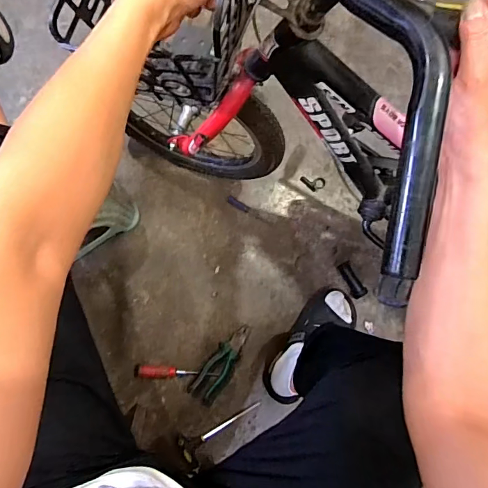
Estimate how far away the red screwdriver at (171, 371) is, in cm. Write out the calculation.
Edge pixels: (134, 371), (198, 374)
Physical size parallel to the image plane ≈ 14.3 cm
Apparent size = √((198 - 134)² + (374 - 371)²) = 64 px
Focal length ≈ 410 px
Distance = focal length × physical size / apparent size = 410 × 14.3 / 64 = 91.6 cm
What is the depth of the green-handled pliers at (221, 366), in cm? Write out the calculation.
Edge pixels: (248, 328), (194, 398)
Physical size parallel to the image plane ≈ 19.7 cm
Apparent size = √((248 - 194)² + (398 - 328)²) = 88 px
Distance = focal length × physical size / apparent size = 410 × 19.7 / 88 = 91.8 cm
